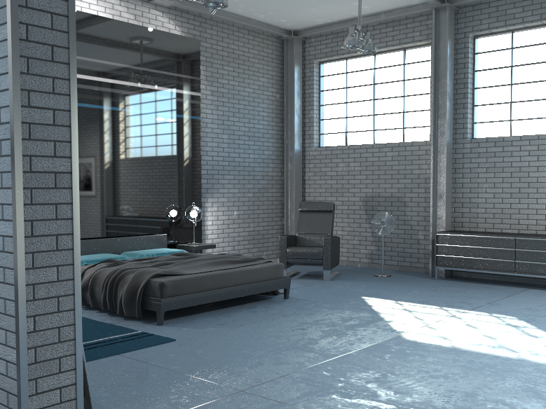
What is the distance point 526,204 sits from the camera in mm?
8428

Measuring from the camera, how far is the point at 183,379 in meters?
4.21

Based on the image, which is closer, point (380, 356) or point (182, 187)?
point (380, 356)

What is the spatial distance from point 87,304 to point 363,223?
16.0 ft

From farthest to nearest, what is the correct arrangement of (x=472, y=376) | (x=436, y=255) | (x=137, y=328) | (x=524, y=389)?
(x=436, y=255) > (x=137, y=328) > (x=472, y=376) > (x=524, y=389)

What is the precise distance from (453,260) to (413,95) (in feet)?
9.03

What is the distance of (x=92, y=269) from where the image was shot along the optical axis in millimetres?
6700

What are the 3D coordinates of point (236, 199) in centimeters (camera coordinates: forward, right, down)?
(1013, -59, -7)

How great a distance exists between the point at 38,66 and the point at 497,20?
24.4ft

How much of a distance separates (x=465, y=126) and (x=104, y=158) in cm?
506

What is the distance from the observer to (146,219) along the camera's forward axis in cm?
860

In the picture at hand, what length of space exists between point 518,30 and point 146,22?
5.15 m

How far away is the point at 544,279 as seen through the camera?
8.28m

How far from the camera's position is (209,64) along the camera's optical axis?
380 inches

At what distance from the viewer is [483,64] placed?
901 cm

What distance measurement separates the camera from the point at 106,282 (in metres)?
6.30

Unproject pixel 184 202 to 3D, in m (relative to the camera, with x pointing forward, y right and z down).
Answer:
(9.11, -1.29, -0.03)

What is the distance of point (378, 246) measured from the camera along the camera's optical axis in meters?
10.00

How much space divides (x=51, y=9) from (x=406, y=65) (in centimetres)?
775

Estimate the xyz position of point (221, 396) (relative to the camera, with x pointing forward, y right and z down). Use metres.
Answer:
(3.86, -0.32, 1.20)

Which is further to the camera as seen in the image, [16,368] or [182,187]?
[182,187]

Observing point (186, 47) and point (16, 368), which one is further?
point (186, 47)

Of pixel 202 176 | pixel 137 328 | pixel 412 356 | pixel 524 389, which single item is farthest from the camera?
pixel 202 176
